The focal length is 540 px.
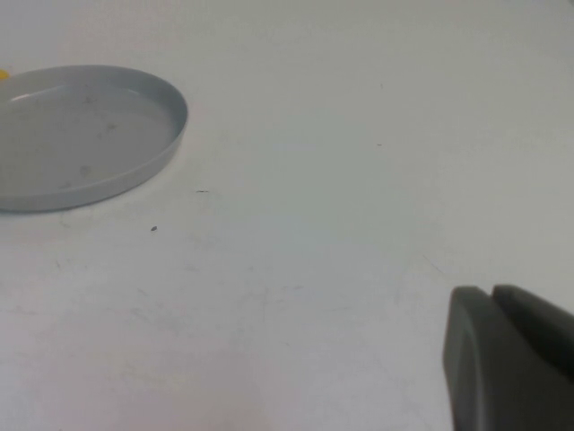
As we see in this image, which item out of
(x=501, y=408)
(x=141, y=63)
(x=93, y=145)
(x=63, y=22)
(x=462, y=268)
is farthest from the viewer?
(x=63, y=22)

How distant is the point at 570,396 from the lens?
0.075 m

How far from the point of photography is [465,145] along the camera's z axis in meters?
0.451

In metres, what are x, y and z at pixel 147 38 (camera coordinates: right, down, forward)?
(-0.139, -0.193, 0.571)

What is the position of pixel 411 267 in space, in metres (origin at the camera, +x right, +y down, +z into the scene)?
(0.083, 0.029, 0.341)

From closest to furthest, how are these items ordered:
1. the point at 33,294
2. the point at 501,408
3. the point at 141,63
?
the point at 501,408, the point at 33,294, the point at 141,63

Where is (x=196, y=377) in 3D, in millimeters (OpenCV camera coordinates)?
(-42, 79, 273)

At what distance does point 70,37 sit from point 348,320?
1.435 ft

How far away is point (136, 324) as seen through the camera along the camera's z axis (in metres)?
0.295

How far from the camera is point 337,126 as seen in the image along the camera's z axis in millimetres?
463

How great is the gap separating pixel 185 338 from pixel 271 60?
34.8 cm

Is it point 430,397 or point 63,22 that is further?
point 63,22

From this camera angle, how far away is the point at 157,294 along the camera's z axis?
1.024 ft

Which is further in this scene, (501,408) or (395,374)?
(395,374)

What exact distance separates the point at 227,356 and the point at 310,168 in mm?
180

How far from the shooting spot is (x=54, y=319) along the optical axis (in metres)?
0.294

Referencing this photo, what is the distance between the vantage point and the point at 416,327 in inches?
12.00

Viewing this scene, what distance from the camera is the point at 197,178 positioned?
0.396 m

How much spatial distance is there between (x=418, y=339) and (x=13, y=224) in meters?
0.259

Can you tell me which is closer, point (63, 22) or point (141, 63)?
point (141, 63)

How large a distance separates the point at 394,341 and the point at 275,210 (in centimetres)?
12.5

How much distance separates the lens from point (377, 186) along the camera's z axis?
40.1 centimetres

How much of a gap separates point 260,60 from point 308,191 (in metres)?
0.216
